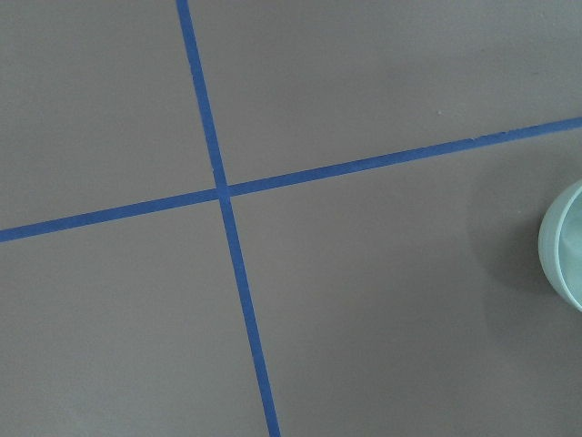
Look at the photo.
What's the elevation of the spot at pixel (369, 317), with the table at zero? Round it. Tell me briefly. It's 0 in up.
